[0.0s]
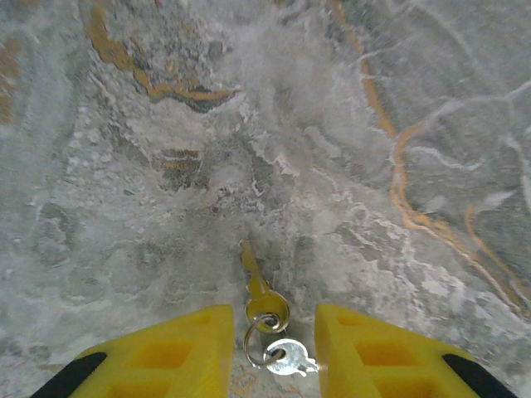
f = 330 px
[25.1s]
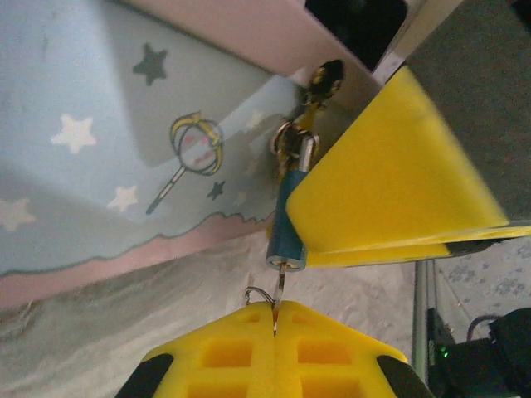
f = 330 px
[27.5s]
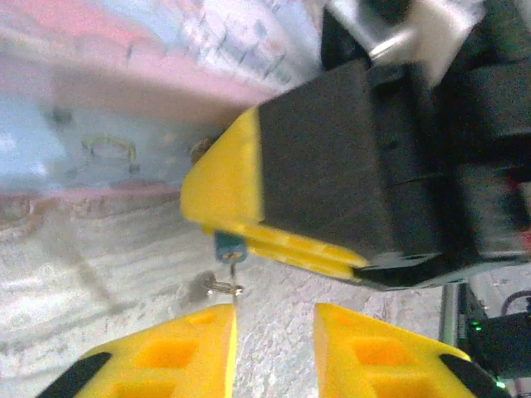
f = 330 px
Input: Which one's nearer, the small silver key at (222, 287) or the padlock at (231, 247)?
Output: The padlock.
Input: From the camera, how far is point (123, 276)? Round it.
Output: 13 cm.
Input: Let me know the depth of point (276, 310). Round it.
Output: 18 cm.
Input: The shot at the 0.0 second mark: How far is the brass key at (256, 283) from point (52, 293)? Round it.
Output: 6 cm.
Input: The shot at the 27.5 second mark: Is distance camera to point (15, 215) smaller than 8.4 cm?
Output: No.
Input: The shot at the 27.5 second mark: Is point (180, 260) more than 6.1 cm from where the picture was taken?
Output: Yes.
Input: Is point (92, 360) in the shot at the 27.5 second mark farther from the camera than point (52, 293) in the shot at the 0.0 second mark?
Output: No.
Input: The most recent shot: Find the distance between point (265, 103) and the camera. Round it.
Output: 10 cm.
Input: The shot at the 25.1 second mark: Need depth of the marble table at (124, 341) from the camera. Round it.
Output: 13 cm.
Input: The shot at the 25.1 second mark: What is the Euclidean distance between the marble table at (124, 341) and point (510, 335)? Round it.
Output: 39 cm.
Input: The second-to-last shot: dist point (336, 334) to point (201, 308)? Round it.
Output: 12 cm.
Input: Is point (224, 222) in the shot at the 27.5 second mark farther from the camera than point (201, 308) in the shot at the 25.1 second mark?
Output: No.
